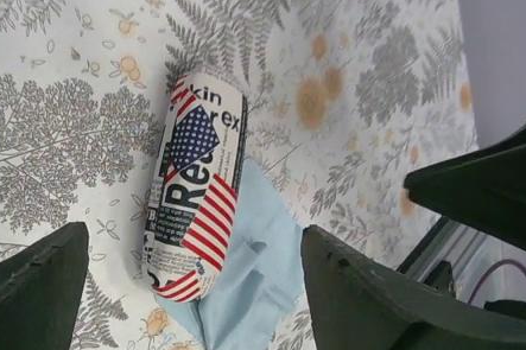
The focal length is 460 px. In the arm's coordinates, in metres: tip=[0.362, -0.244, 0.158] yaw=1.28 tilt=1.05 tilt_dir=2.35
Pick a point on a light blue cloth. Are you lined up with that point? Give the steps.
Light blue cloth: at (234, 320)
Going straight down, the gripper lands at: (25, 206)
Error right in the image ≈ 0.157 m
Error up in the image ≈ -0.093 m
Image right, in the arm's axes = (cos(yaw), sin(yaw)) = (cos(1.28), sin(1.28)) = (0.287, 0.958)
Image up, in the arm's axes = (-sin(yaw), cos(yaw)) = (-0.958, 0.287)
Move = error right * image right + error up * image up = 0.157 * (0.287, 0.958) + (-0.093) * (-0.958, 0.287) = (0.134, 0.124) m
Goal = tip + move = (0.362, -0.244) + (0.134, 0.124) = (0.496, -0.120) m
Length of the move = sqrt(0.134^2 + 0.124^2) = 0.183 m
Lined up (within 0.02 m)? 0.183 >= 0.02, so no
